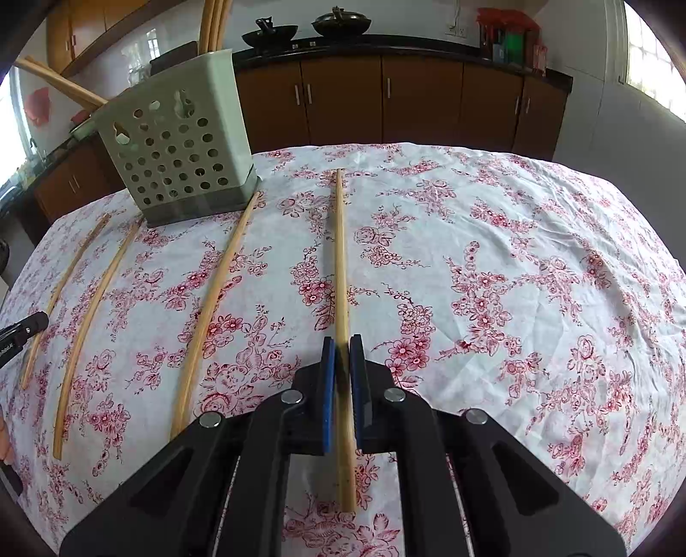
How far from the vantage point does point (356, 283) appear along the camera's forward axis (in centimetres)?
16.0

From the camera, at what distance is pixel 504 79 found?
2.917 feet

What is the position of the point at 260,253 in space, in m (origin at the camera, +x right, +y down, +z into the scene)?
(-0.058, -0.018, 0.182)

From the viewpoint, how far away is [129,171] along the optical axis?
17.0 cm

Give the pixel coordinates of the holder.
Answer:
(189, 154)

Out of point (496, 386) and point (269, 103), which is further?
point (269, 103)

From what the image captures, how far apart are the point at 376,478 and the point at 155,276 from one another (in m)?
0.205

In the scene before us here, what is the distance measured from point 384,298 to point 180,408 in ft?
0.431

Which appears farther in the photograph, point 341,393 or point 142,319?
point 142,319

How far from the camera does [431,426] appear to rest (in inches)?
2.49

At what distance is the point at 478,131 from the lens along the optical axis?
1.154m

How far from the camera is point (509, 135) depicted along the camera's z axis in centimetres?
113.8

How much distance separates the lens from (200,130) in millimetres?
160

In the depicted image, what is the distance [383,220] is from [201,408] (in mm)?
178

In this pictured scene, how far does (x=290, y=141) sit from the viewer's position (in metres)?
1.238

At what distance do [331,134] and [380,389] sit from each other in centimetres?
137.6

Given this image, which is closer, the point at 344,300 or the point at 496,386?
the point at 496,386

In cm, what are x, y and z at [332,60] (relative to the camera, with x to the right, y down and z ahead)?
(-4.8, -100.2, 91.3)
